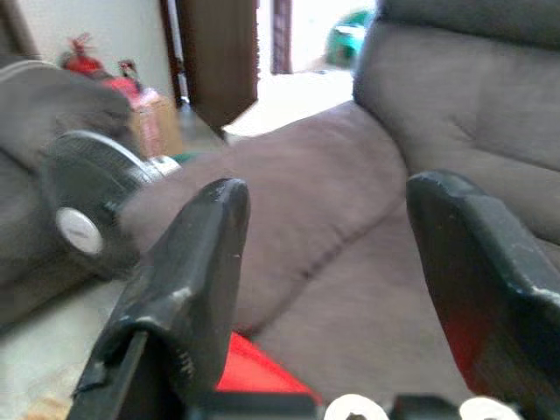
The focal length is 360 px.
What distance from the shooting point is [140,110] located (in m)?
1.155

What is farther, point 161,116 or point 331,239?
point 161,116

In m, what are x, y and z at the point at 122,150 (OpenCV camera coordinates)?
(-0.293, -0.098, 0.664)

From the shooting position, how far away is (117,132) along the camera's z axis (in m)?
0.895

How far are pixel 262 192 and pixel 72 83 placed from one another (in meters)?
0.676

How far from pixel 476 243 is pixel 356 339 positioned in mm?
449

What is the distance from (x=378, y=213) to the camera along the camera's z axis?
2.263 feet

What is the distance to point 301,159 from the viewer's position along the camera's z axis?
0.620m

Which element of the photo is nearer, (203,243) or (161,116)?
(203,243)

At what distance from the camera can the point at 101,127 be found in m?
0.855

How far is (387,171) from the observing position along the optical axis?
0.735m

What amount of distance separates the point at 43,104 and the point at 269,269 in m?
0.728

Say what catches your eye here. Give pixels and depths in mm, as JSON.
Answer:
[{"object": "pillow", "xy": [250, 372], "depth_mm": 421}]

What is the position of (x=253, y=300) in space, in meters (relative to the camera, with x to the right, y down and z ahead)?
(-0.034, 0.132, 0.477)

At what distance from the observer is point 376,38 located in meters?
0.812

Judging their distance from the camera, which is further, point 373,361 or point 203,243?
point 373,361

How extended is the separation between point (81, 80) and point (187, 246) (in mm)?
1037

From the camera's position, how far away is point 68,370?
0.868 meters
